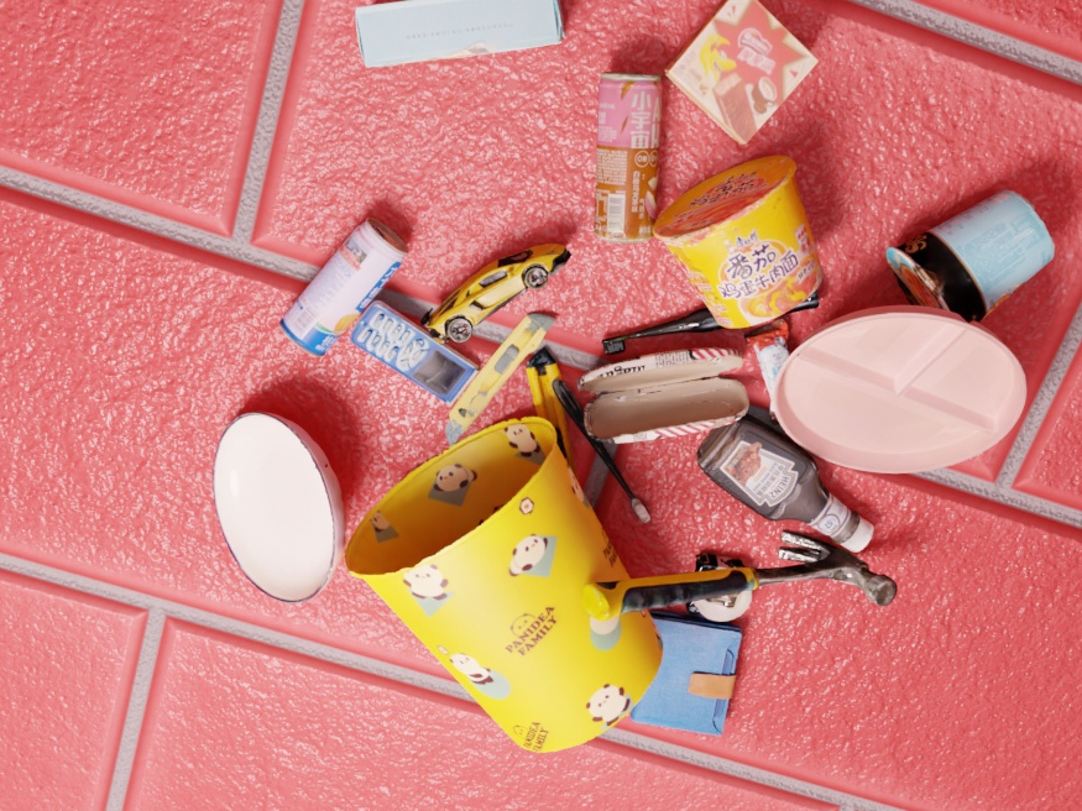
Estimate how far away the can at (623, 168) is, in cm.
103.2
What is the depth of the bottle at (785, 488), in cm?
114.8
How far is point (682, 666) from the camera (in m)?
1.204
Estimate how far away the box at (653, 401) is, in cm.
109.6
